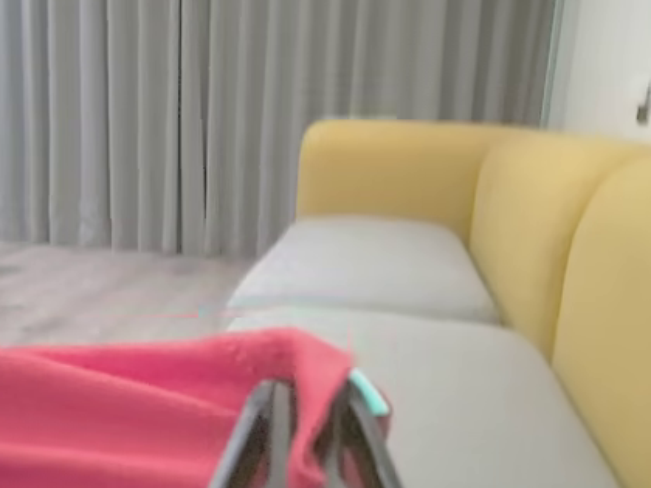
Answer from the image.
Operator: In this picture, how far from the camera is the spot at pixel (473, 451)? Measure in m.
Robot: 0.79 m.
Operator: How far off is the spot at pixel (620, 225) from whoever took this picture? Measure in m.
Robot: Roughly 1.08 m.
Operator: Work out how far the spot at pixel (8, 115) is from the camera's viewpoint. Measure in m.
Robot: Somewhere near 3.52 m.
